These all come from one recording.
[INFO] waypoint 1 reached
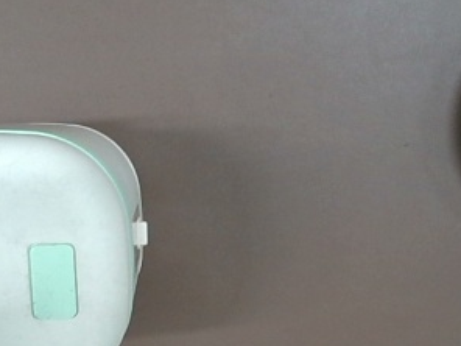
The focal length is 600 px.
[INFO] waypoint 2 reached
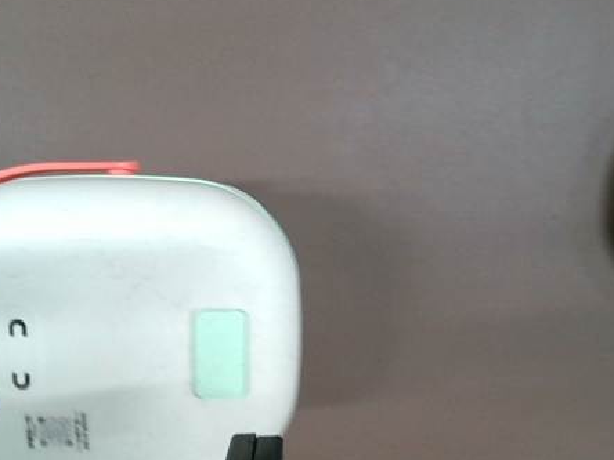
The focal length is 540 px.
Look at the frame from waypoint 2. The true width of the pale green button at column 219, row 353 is 27 millimeters.
